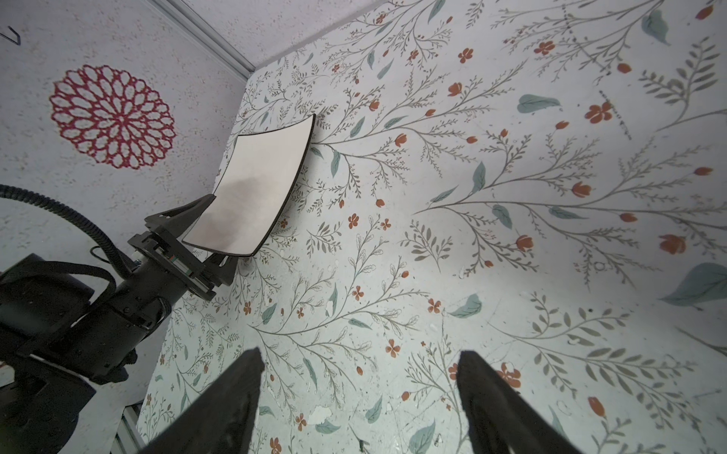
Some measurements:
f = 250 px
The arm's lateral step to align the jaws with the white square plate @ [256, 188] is 17.0 cm left.
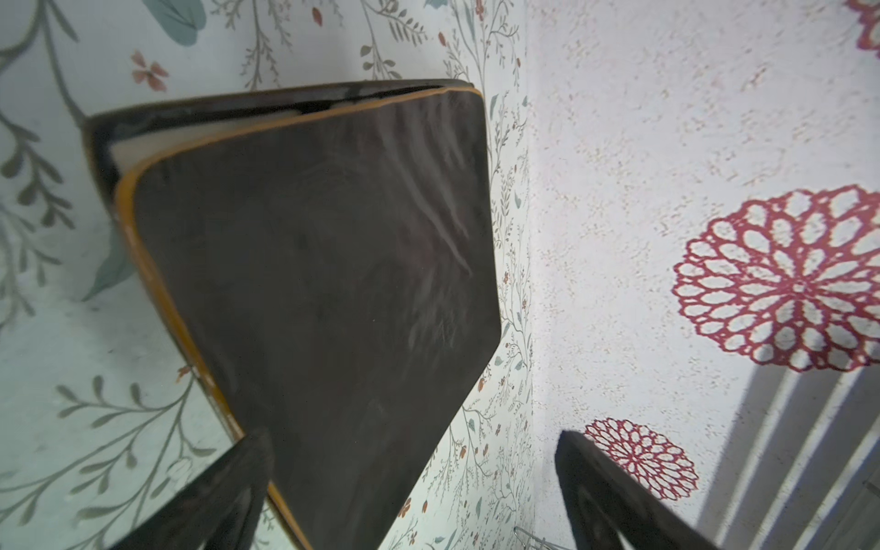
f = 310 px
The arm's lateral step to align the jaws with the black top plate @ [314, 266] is 3.9 cm left.
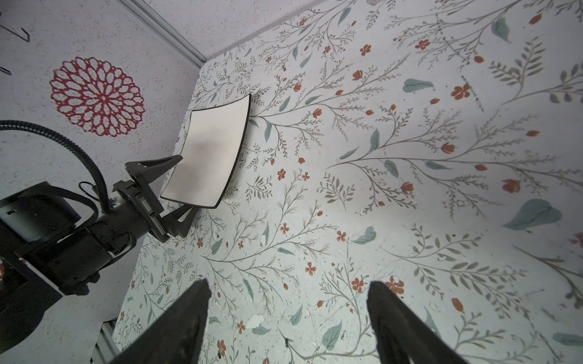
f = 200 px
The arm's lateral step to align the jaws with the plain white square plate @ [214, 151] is 15.4 cm left.
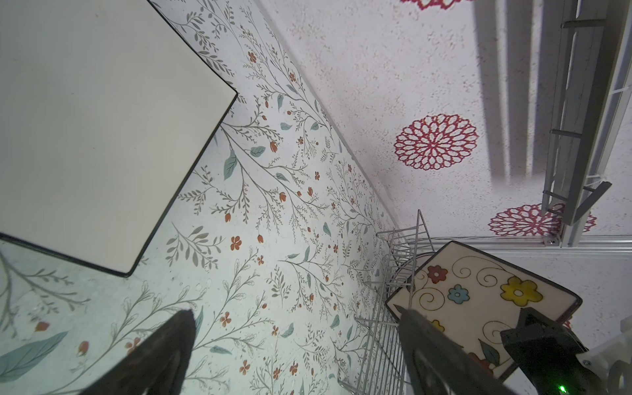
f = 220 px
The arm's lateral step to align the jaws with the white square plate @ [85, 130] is 17.0 cm left.
